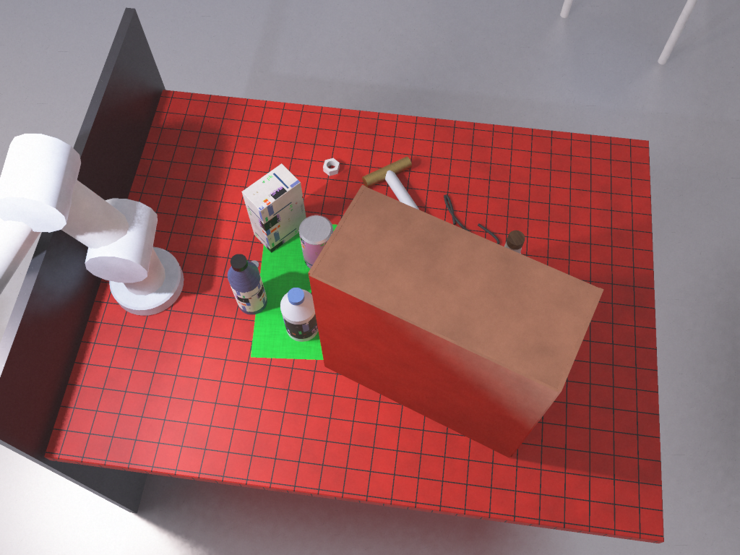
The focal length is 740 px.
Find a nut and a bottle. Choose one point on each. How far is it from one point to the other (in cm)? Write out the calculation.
Nut: at (331, 170), depth ≈ 162.1 cm
Bottle: at (246, 285), depth ≈ 137.7 cm
Offset in the image plane ≈ 28.6 cm
Depth offset = 162.1 - 137.7 = 24.4 cm
Total distance = √(offset in the image plane² + depth offset²) = √(28.6² + 24.4²) = 37.6 cm
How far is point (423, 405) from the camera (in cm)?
134.5
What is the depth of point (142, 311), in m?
1.469
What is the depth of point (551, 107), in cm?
248.1
